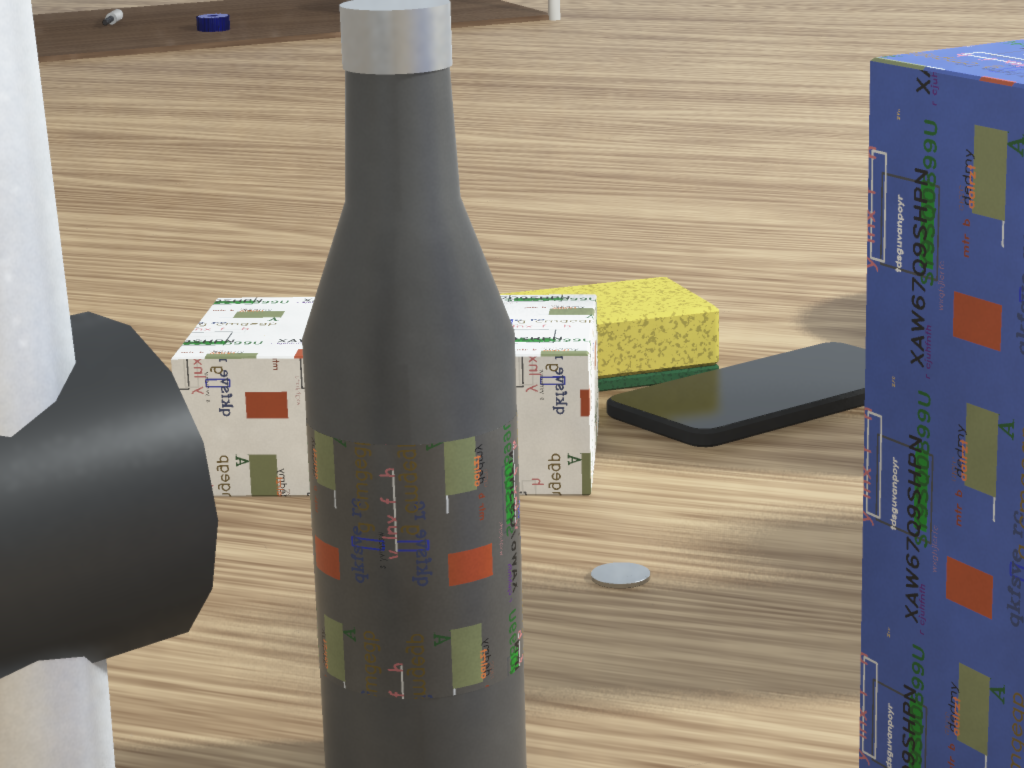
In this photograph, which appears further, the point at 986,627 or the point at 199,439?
the point at 986,627

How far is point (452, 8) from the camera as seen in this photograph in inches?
95.32

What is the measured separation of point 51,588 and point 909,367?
0.721 ft

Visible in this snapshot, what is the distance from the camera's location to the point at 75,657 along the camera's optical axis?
1.610 ft

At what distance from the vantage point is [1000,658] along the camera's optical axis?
56.0cm

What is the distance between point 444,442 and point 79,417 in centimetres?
17.4

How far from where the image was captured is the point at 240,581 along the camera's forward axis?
2.829ft

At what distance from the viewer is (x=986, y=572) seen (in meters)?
0.56

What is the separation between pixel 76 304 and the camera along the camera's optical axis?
1.27 metres

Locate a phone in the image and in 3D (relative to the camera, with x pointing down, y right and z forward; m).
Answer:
(748, 396), at (0.006, 0.105, 1.043)

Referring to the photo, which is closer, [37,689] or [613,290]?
[37,689]

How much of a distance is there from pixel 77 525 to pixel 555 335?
496mm

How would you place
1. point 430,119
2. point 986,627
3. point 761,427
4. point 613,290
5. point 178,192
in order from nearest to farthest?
point 986,627 → point 430,119 → point 761,427 → point 613,290 → point 178,192

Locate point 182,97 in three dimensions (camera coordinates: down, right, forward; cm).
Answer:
(-23.8, -27.4, 194.5)

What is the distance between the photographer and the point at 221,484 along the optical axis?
0.95 meters

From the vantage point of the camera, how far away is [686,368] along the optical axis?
1.10 m

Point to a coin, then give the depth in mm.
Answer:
(620, 575), 852 mm

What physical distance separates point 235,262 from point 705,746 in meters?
0.70

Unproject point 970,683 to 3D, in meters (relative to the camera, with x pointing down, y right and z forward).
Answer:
(0.073, 0.112, 0.571)
